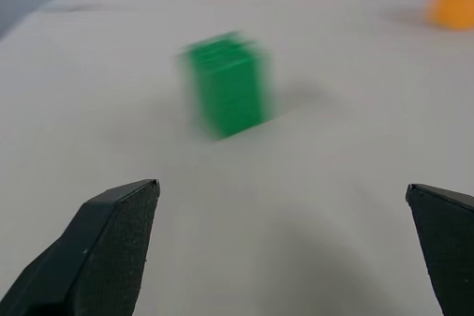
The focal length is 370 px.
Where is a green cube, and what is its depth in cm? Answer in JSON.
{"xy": [229, 85], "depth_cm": 17.5}
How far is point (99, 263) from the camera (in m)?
0.065
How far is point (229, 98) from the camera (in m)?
0.178
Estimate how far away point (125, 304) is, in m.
0.077
